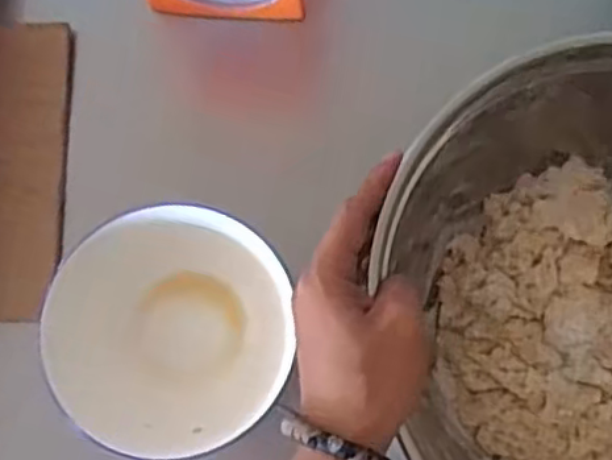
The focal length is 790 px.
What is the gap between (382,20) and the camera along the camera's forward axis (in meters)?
0.663

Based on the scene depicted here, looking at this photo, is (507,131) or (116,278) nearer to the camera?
(116,278)

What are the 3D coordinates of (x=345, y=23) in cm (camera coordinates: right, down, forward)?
(3.4, -17.8, 66.5)

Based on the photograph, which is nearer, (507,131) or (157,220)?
(157,220)

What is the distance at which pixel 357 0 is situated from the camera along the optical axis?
65.5cm

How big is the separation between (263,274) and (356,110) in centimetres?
19.7

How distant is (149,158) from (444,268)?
259 mm

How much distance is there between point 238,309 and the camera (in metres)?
0.572

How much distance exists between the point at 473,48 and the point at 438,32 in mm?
33

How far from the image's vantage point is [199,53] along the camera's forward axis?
0.656m

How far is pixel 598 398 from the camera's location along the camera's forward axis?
49.6 cm

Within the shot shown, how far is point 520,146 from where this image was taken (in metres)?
0.603

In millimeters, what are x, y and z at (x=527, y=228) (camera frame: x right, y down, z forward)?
(150, -2, 531)

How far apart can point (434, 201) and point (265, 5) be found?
8.08 inches

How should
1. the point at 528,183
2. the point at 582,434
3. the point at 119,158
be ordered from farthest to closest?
1. the point at 119,158
2. the point at 528,183
3. the point at 582,434

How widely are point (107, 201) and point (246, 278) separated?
145 millimetres

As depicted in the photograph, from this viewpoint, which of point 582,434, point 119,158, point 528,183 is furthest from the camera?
point 119,158

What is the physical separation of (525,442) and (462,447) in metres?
0.041

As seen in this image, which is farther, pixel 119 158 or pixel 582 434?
pixel 119 158

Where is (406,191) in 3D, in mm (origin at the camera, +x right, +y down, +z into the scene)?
(59, -23, 462)

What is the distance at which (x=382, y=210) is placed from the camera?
1.458 feet

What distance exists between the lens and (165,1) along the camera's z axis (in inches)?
23.84

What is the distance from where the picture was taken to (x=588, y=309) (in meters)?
0.483
